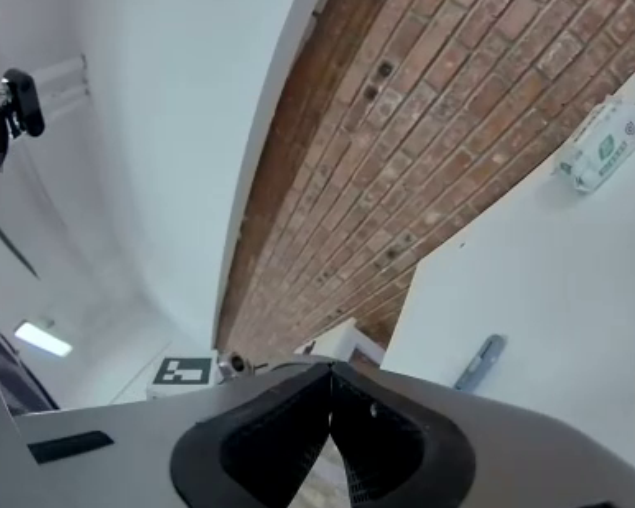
Figure out whether point (x=296, y=157) or point (x=338, y=237) is nearer the camera.
point (x=296, y=157)

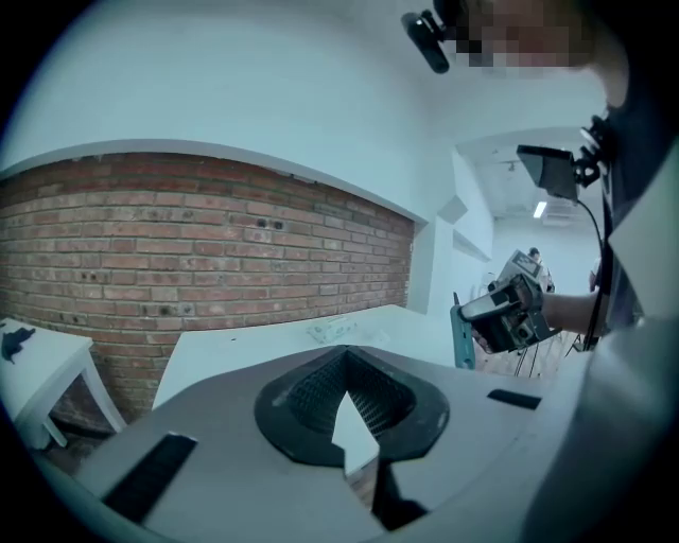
Figure out whether point (x=243, y=358) or point (x=424, y=181) is nearer the camera.
point (x=243, y=358)

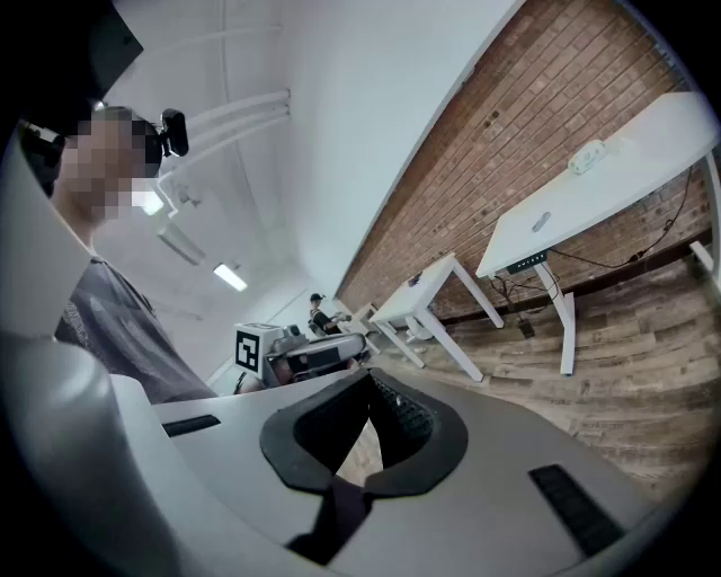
Figure out whether point (x=415, y=193) or point (x=295, y=151) is nearer the camera.
point (x=415, y=193)

